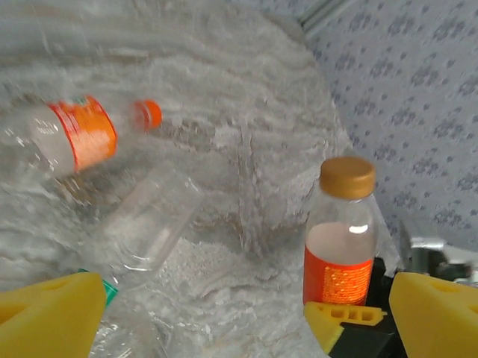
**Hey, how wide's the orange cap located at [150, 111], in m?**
0.022

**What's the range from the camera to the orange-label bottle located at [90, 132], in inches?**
9.3

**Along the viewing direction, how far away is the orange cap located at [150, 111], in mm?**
302

